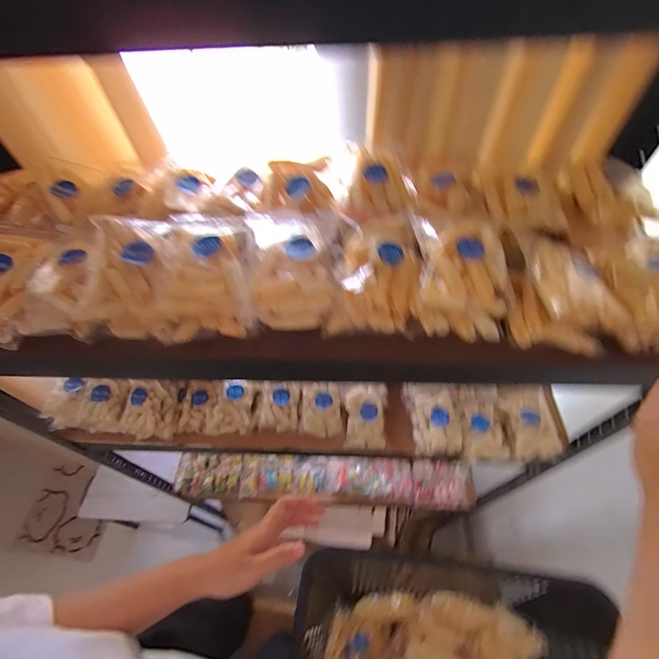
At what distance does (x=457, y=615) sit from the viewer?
25.01 inches

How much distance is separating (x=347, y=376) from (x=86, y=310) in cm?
26.9

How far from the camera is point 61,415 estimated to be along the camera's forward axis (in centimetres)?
57.5

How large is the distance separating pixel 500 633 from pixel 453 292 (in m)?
0.698

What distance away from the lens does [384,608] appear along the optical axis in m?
0.683

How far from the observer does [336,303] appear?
344mm

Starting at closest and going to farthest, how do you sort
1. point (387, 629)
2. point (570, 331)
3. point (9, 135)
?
point (570, 331) → point (9, 135) → point (387, 629)

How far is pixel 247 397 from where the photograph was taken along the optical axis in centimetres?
61.0

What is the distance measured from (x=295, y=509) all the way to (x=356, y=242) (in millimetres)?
324

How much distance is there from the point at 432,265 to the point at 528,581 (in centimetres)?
52.3

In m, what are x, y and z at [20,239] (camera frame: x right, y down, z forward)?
(-0.354, -0.103, 0.398)

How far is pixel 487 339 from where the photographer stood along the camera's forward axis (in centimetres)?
34.7

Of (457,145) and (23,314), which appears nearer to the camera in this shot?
(23,314)

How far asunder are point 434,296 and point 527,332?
3.82 inches

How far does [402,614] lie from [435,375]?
0.584m

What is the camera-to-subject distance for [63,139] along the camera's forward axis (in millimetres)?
509

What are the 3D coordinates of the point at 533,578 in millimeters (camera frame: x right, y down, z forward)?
(307, 375, 524)

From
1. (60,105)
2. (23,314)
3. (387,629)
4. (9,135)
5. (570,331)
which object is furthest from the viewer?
(387,629)

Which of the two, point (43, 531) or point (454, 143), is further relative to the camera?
point (43, 531)

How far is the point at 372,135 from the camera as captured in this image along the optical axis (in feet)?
1.627

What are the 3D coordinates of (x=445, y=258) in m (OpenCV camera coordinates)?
(0.116, -0.072, 0.349)

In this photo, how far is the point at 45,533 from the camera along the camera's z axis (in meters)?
1.784

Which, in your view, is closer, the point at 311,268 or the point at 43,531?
the point at 311,268
